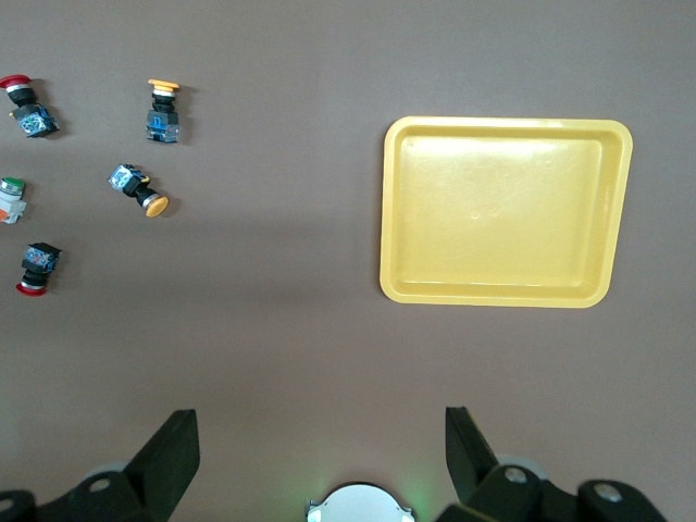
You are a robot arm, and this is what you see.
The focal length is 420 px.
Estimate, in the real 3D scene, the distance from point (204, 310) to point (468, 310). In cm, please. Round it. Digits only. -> 41
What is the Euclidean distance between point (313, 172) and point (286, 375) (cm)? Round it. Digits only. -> 33
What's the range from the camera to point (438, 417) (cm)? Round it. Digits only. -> 70
